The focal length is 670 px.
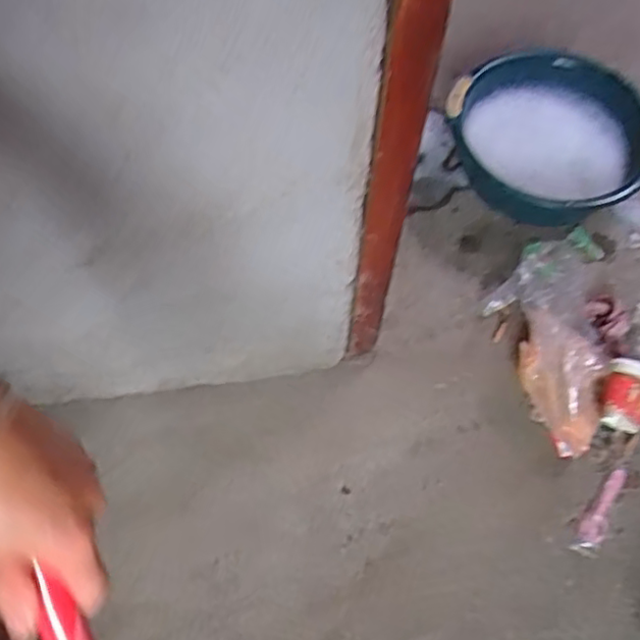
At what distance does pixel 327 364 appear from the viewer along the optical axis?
3.040ft

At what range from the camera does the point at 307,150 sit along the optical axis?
20.94 inches

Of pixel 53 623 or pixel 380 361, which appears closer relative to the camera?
pixel 53 623

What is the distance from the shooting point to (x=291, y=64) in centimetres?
44.5

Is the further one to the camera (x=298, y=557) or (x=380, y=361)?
(x=380, y=361)

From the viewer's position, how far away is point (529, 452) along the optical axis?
88.5 centimetres

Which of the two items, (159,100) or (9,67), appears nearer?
(9,67)

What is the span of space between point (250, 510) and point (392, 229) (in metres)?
0.43

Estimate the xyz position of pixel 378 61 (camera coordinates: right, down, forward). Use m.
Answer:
(0.041, -0.180, 0.466)

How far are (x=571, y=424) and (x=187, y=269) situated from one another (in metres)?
0.55

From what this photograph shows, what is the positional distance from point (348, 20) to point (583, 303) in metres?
0.65

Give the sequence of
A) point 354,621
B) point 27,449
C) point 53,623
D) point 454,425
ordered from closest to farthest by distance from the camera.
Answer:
point 27,449
point 53,623
point 354,621
point 454,425

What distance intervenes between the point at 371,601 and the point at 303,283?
40.5cm

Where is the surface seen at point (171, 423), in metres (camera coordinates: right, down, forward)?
(-0.201, 0.141, 0.905)

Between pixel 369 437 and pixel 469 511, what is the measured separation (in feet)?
0.51

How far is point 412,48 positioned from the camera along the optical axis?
17.91 inches

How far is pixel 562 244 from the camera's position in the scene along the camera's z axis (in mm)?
936

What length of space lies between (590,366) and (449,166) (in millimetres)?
358

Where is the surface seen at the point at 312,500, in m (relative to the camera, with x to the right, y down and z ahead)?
(-0.010, 0.233, 0.860)

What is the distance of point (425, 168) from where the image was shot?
1.05m

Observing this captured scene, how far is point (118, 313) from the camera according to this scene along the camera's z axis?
73.0cm

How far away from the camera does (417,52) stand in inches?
17.95

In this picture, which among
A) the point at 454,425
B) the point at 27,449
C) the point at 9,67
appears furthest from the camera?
the point at 454,425
